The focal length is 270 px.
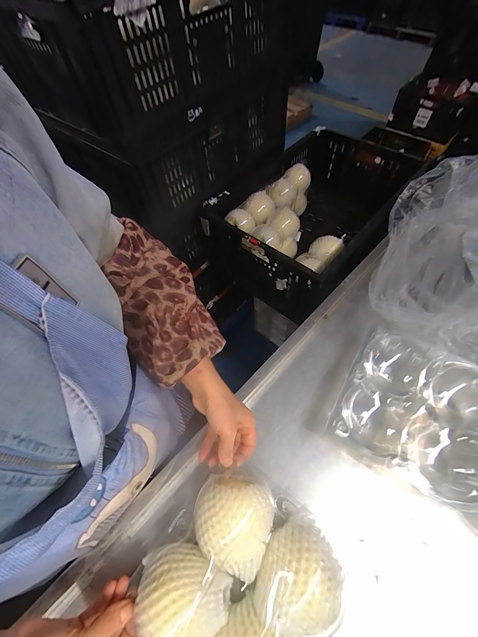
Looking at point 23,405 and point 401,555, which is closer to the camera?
point 23,405

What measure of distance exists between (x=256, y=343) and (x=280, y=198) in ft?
2.645

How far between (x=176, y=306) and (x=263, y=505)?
254 millimetres

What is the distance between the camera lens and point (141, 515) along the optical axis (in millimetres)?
363

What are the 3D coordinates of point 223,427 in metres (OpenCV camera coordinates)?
(-0.018, 0.132, 0.322)

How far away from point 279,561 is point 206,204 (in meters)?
0.773

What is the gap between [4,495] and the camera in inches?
6.57

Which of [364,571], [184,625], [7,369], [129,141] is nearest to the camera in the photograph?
[7,369]

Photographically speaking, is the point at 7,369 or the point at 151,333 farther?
the point at 151,333

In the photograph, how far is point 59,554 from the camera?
0.276 m

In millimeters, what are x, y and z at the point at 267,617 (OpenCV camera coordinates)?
(27, 287, 257)

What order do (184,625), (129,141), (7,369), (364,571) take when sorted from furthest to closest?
(129,141) > (364,571) > (184,625) > (7,369)

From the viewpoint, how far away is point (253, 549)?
0.926 feet

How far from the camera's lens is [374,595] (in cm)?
31.5

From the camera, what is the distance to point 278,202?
827 mm

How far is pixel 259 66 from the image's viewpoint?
660 mm

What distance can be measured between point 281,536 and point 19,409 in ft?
0.961

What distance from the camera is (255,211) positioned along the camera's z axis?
77.8 centimetres

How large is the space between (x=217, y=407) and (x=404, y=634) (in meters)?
0.325

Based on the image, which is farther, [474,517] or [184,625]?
[474,517]

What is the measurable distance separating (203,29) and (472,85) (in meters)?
1.780

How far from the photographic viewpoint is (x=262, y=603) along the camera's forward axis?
0.264 meters

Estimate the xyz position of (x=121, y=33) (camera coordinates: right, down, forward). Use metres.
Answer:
(-0.188, -0.456, 0.428)
